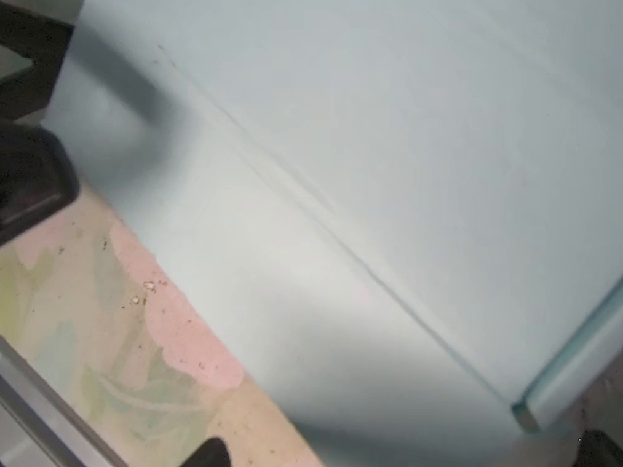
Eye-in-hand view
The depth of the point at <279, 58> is 97 millimetres.
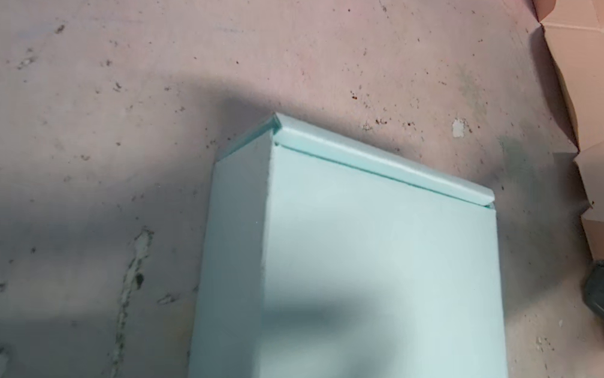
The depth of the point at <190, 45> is 146 millimetres.
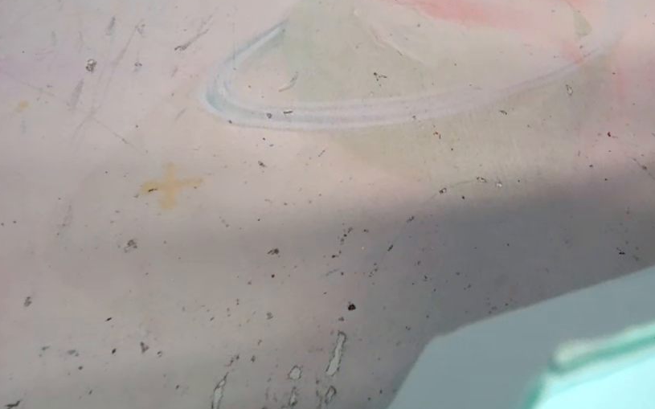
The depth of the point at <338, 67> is 311 millimetres.
